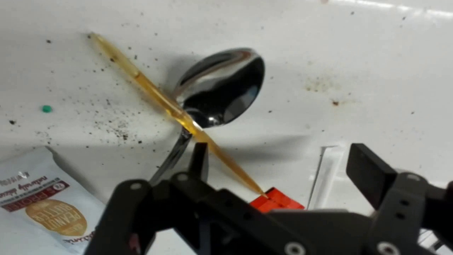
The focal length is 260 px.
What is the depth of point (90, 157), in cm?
17.6
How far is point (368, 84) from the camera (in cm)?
16.2
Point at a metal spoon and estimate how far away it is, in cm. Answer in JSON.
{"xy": [217, 88], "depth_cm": 12.3}
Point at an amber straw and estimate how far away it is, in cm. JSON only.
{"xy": [167, 103], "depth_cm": 15.3}
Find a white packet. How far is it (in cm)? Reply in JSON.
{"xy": [44, 197], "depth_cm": 18.3}
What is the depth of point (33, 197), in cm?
18.1
